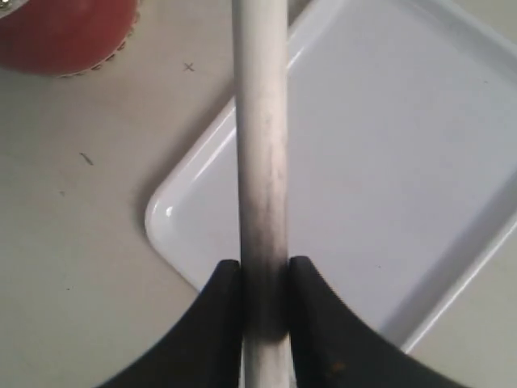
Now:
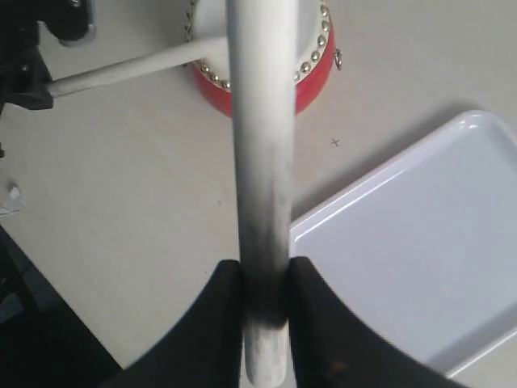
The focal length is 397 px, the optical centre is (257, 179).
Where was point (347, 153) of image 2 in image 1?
[209, 76]
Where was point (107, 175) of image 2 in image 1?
out of view
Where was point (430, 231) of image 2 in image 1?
[341, 144]
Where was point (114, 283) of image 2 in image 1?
out of view
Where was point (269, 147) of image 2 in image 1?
moved
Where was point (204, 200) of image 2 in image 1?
[44, 195]
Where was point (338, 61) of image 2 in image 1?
out of view
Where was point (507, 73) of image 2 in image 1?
out of view
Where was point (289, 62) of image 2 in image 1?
moved
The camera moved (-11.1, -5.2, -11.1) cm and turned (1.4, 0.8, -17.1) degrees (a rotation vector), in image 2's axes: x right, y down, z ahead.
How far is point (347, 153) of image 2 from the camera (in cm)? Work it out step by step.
Same point in image 1: (209, 76)
Lens distortion: small
Without the rotation = (209, 76) rotated by (-1.4, -0.8, 17.1) degrees = (235, 76)
Disparity in x = 235 - 347 = -112 px
Pixels from centre = 235 - 257 = -22 px
Depth = (focal length × move right - pixels from centre × move ahead) / disparity = (397 × (-11.1) - (-22) × (-11.1)) / (-112) = (-4406.7 - 244.2) / (-112) = -4650.9 / (-112) = 41.5 cm
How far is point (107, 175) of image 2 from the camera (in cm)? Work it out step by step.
Same point in image 1: out of view, so can't triangulate
Depth ≈ 43.3 cm
